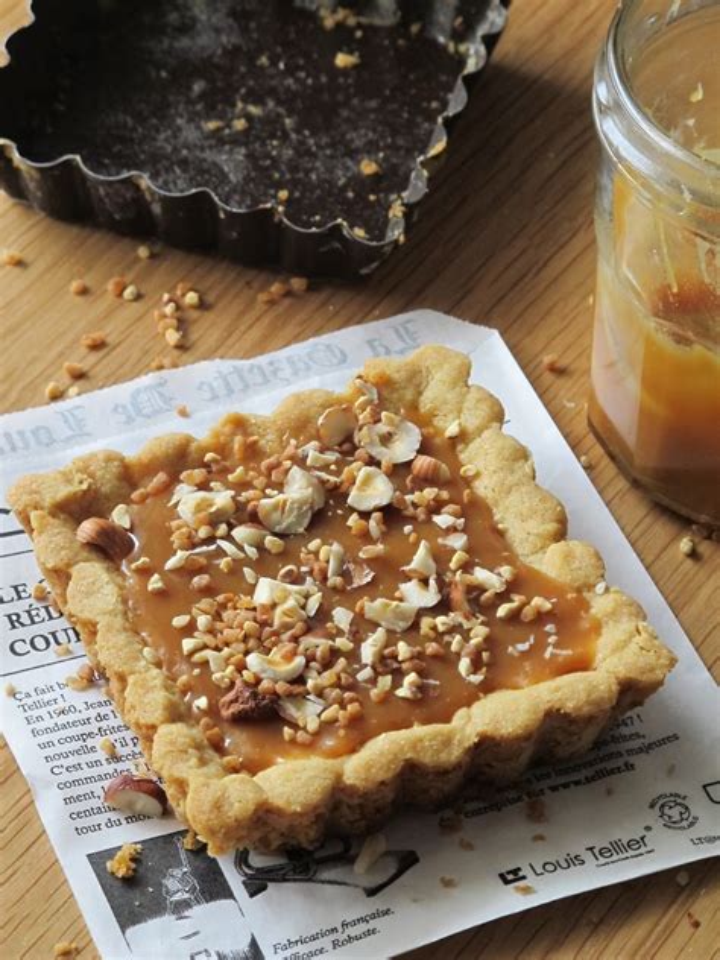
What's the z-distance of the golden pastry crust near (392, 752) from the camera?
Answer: roughly 48.8 cm
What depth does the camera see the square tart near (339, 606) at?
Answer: roughly 51.4 cm
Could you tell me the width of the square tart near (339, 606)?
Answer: roughly 10.4 cm
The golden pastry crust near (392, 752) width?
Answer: roughly 10.3 cm
